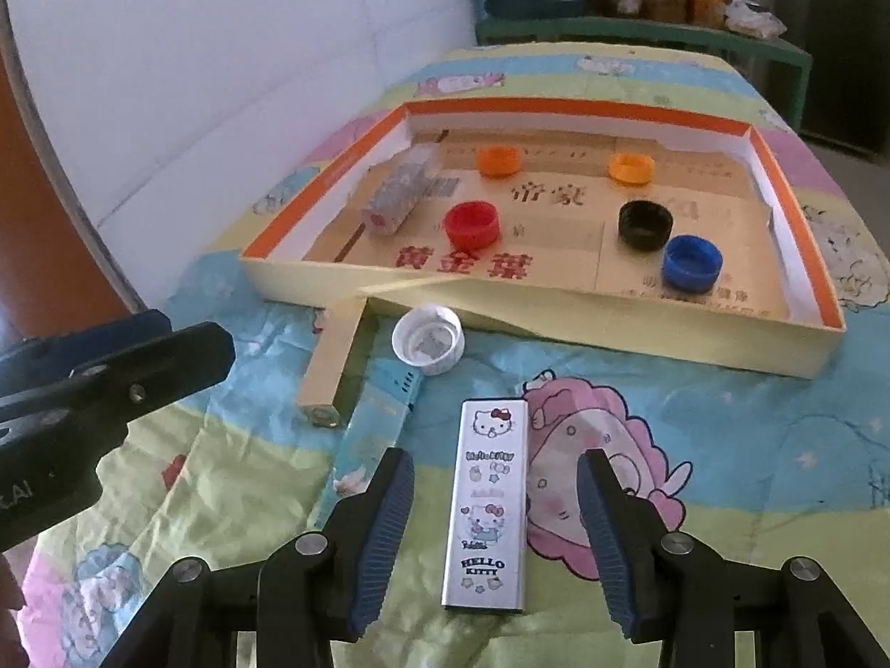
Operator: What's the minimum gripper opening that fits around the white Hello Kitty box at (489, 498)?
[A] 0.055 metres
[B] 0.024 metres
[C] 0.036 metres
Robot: B
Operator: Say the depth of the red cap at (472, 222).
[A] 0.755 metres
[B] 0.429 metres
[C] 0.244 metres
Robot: C
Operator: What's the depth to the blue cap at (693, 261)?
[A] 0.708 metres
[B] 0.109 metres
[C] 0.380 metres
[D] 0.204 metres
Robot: D
